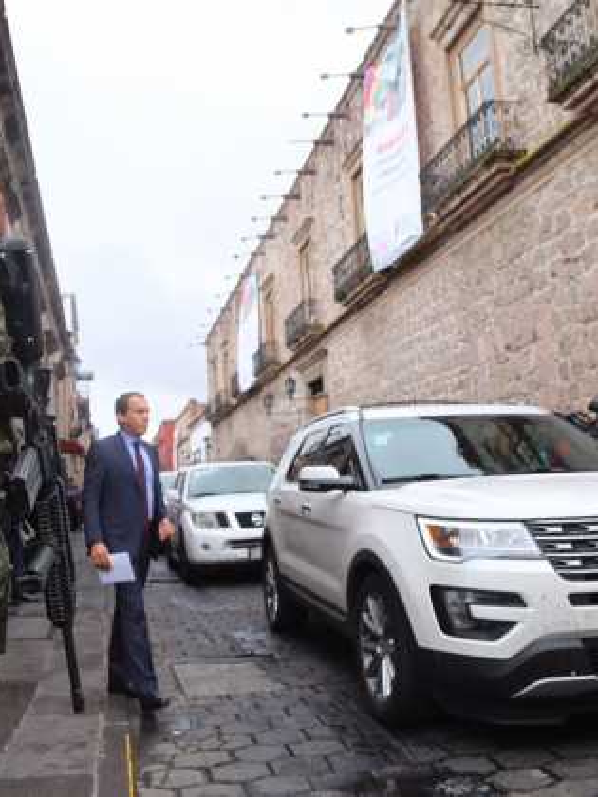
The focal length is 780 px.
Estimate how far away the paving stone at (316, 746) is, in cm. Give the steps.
Edge pixels: (291, 747), (342, 747)
Real size ≈ 24.8 cm
Size in pixels = 342 − 291 = 51 px
Distance from the camera = focal length × real size / size in pixels = 780 × 24.8 / 51 = 379.3 cm
